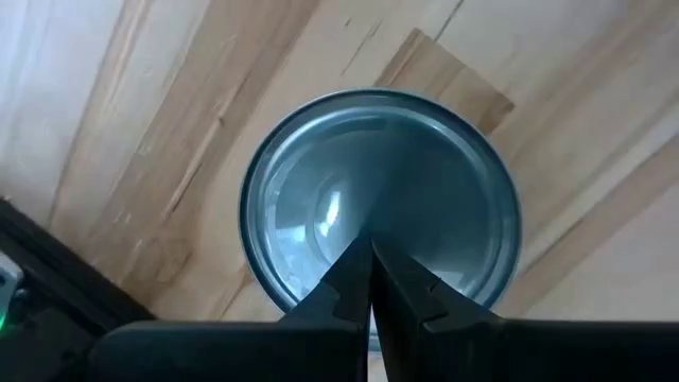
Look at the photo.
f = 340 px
> What's the depth to pixel x=516, y=21?
~4.3 in
> How far away does the pale blue-silver tin located at x=350, y=191 sit from the point where this was shot?
~4.9 in
> Less than 7 in between the lens and pixel x=568, y=180? (Y/N)
Y
> How do pixel x=103, y=158 and pixel x=536, y=121 compare, which is closer to the camera?
pixel x=536, y=121
> depth from camera for pixel x=272, y=226
~5.2 in
> Distance of pixel x=465, y=203 relative to the pale blue-silver tin located at x=350, y=191?
~1.6 in
